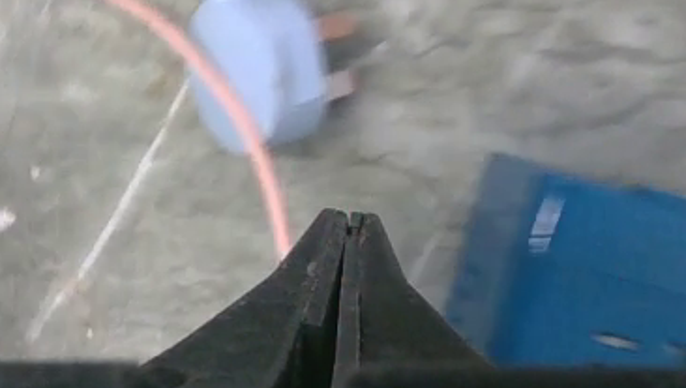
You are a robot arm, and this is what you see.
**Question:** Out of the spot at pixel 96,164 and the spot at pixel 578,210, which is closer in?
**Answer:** The spot at pixel 578,210

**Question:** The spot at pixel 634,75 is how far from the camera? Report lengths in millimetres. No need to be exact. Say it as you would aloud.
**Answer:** Two hundred nine millimetres

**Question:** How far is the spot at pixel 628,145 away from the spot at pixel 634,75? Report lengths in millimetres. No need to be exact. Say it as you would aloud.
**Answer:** Eighteen millimetres

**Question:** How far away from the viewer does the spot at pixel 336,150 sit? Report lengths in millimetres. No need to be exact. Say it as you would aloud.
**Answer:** Two hundred twelve millimetres

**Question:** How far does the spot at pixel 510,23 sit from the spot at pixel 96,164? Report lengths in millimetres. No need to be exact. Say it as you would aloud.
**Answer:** One hundred thirteen millimetres

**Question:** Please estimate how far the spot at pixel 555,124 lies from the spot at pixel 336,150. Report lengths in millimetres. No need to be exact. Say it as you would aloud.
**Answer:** Fifty-eight millimetres

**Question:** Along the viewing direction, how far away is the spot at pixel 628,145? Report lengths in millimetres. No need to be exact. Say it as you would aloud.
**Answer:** Two hundred twelve millimetres

